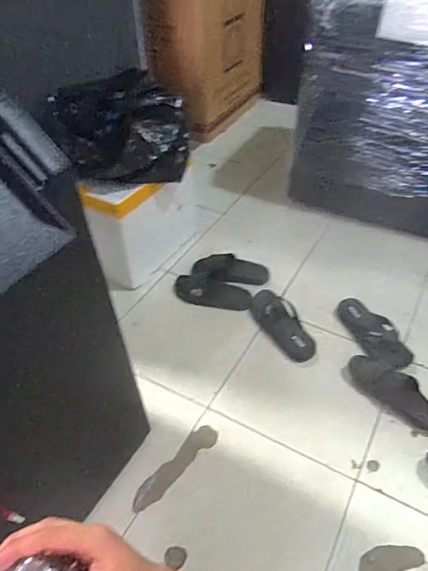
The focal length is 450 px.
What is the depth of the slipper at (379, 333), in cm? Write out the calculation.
Opposite edges: (347, 298), (402, 369)
True size across the line of sight ≈ 26.7 cm
Apparent size = √((402 - 347)² + (369 - 298)²) = 90 px
Distance = focal length · true size / apparent size = 450 · 26.7 / 90 = 133.5 cm
